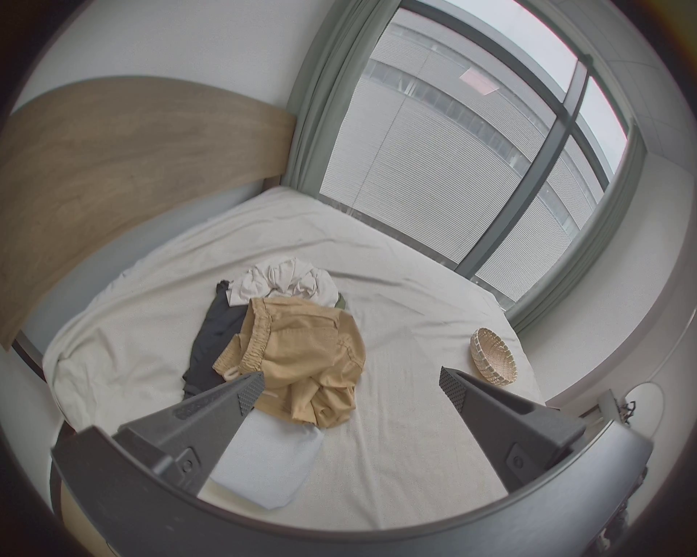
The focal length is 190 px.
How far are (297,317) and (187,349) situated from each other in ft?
0.843

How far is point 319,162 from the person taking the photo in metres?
1.076

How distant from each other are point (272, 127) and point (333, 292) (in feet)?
2.951

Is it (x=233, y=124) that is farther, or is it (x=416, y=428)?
(x=233, y=124)

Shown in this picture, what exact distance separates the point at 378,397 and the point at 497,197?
1568 mm

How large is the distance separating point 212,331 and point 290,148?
1182mm

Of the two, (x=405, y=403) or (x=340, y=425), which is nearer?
(x=340, y=425)

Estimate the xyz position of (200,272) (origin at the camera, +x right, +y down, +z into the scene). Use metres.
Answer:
(-0.410, -0.018, 0.442)

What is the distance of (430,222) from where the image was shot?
52.17 inches

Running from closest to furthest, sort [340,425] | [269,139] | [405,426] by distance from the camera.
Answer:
[340,425] < [405,426] < [269,139]

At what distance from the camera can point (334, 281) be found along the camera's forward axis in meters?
0.671

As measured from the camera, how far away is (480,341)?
749 millimetres

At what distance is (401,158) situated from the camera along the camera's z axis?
43.30 inches

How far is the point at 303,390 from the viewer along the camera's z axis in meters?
0.298

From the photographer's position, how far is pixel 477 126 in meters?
0.878

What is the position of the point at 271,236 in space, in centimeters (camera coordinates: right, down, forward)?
(-30.0, -16.5, 70.3)

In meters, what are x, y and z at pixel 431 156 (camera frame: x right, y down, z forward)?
(0.565, -0.815, 1.061)

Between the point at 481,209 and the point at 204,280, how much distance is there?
1.695 m

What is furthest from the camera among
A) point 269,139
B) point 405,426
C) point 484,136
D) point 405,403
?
point 484,136

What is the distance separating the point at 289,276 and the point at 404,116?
1.235m

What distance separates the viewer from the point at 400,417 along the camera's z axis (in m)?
0.394

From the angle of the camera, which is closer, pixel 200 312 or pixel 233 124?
pixel 200 312

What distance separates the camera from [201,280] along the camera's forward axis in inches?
17.02
